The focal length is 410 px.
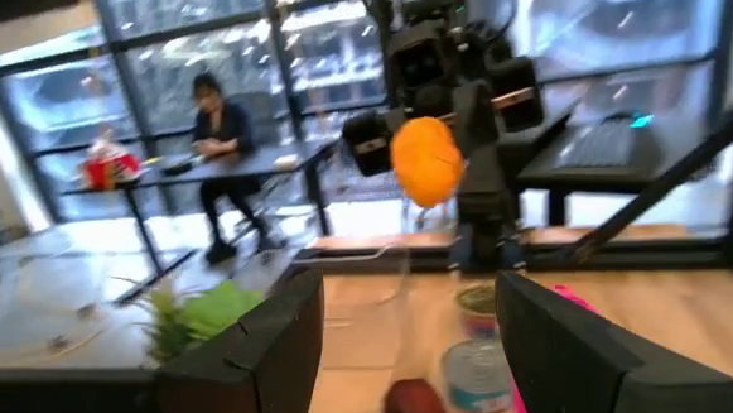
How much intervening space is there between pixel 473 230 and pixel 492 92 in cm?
40.1

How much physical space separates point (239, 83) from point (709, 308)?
3186 mm

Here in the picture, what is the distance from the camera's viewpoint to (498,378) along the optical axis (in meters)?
0.44

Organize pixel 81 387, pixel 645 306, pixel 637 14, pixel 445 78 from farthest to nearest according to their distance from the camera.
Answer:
1. pixel 637 14
2. pixel 645 306
3. pixel 445 78
4. pixel 81 387

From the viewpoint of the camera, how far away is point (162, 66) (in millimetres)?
3224

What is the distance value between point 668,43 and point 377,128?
2785mm

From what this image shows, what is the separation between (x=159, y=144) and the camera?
11.251 ft

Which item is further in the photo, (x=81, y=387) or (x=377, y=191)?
(x=377, y=191)

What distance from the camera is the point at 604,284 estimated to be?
62.3 centimetres

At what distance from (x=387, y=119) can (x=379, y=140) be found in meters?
0.02

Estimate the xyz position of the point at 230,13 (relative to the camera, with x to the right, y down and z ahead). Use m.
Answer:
(-0.990, -1.403, 2.994)

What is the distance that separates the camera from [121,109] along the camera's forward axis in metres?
3.37

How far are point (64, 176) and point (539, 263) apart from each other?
13.826 feet

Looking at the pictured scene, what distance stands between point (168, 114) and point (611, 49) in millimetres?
3221

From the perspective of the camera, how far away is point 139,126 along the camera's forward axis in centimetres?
340.5

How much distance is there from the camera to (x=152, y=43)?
316.7cm

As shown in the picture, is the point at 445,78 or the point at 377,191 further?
the point at 377,191

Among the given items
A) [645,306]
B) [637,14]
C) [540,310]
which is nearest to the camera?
[540,310]

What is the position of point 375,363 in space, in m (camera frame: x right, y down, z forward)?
(0.012, 0.213, 0.549)

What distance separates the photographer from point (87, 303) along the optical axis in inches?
107.84

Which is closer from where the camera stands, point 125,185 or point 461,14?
point 461,14

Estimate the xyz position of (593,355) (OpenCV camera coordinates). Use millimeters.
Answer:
(36, 24, 63)

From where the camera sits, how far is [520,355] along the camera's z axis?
89mm
